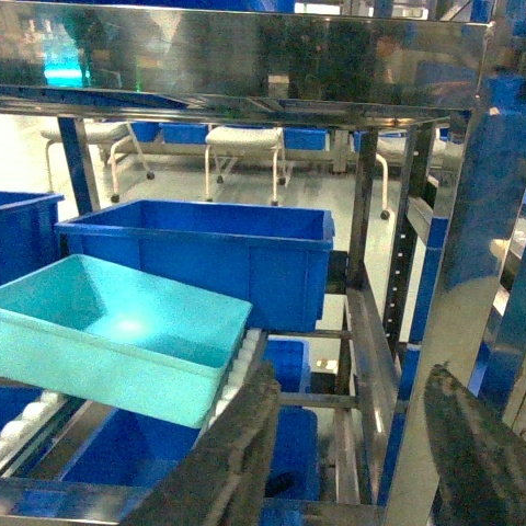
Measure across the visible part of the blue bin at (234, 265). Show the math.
Actual size ≈ 41.2 cm
Endpoints: (92, 255), (326, 272)
Size in the image = √((326 - 92)² + (272 - 255)²) = 235 px
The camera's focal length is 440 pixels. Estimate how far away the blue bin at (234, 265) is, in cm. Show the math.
Depth = focal length · actual size / size in the image = 440 · 41.2 / 235 = 77.1 cm
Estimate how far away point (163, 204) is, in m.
1.09
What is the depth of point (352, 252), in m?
1.04
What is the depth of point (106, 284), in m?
0.77
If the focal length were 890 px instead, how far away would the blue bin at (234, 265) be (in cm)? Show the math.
Depth = focal length · actual size / size in the image = 890 · 41.2 / 235 = 156.0 cm
